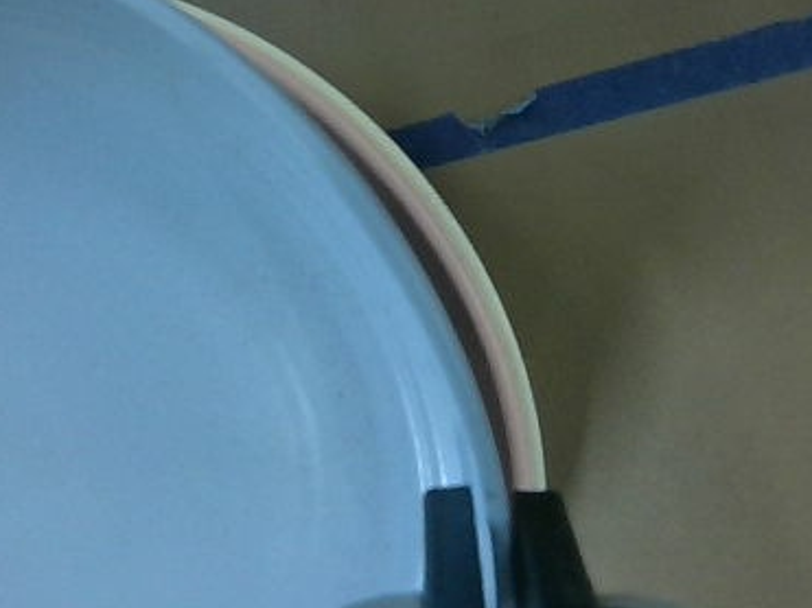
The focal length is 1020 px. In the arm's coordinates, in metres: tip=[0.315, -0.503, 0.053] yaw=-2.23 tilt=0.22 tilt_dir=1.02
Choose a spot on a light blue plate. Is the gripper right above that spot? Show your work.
Light blue plate: at (93, 386)
Where the gripper would land: (511, 485)
Gap right in the image: about -0.089 m
Gap up in the image: about 0.011 m
Image right, in the arm's axes = (cos(yaw), sin(yaw)) = (cos(-2.23), sin(-2.23)) = (-0.612, -0.790)
Image up, in the arm's axes = (-sin(yaw), cos(yaw)) = (0.790, -0.612)
Move = gap right * image right + gap up * image up = -0.089 * (-0.612, -0.790) + 0.011 * (0.790, -0.612) = (0.063, 0.064) m
New position = tip + move = (0.315, -0.503) + (0.063, 0.064) = (0.378, -0.439) m
Length of the move = sqrt(0.063^2 + 0.064^2) = 0.090 m
Lined up (within 0.02 m)? 0.090 >= 0.02, so no
